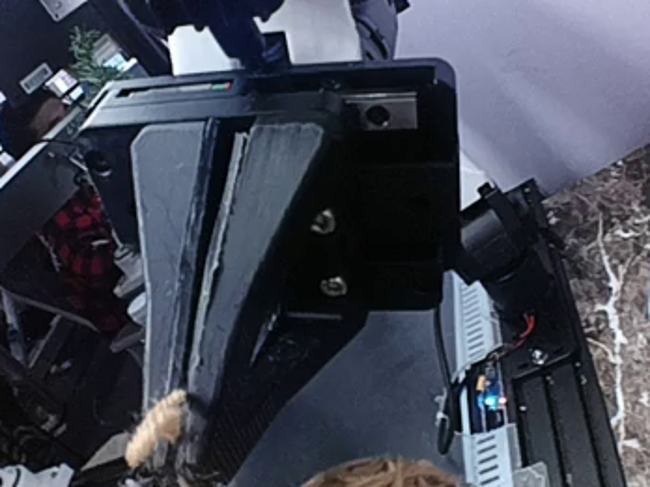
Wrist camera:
Point (370, 370) — depth?
[A] 0.714 m
[B] 0.364 m
[A] 0.714 m
What's the depth to point (294, 41)?
[A] 0.158 m
[B] 0.111 m
[C] 0.077 m
[D] 0.054 m
[A] 0.158 m
Is point (309, 13) farther from the camera than point (479, 349)?
[A] No
[B] Yes
[A] No
What is the distance between the camera and point (282, 308)?
[A] 0.348 m
[B] 0.073 m
[C] 0.160 m
[D] 0.034 m
[C] 0.160 m
